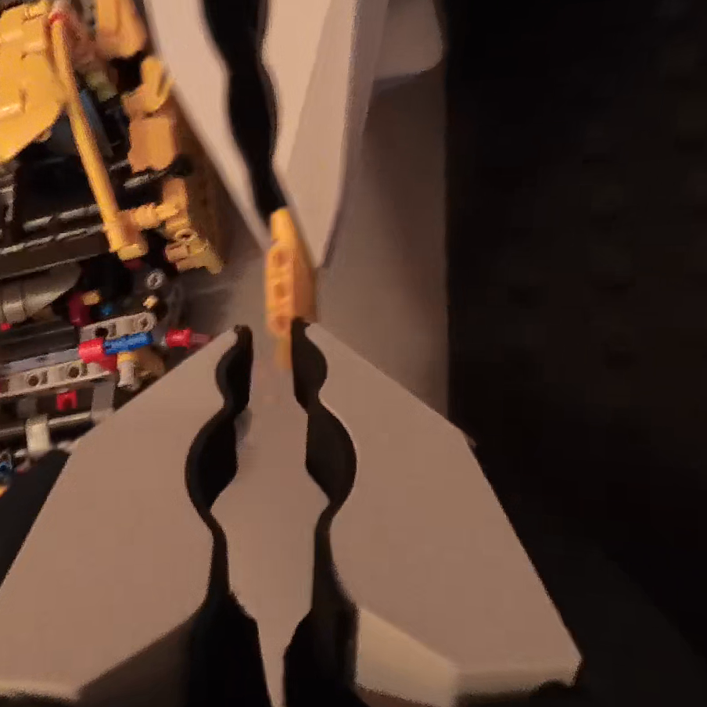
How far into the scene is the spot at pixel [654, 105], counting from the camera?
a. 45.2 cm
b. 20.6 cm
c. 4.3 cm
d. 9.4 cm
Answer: b.
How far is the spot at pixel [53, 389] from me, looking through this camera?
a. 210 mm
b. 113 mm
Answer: a.
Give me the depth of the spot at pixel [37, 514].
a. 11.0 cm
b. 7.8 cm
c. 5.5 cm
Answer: b.
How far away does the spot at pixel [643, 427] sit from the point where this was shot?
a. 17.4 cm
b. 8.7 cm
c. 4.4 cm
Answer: a.
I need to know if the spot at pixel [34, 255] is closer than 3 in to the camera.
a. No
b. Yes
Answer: a.
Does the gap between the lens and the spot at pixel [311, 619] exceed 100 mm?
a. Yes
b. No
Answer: a.
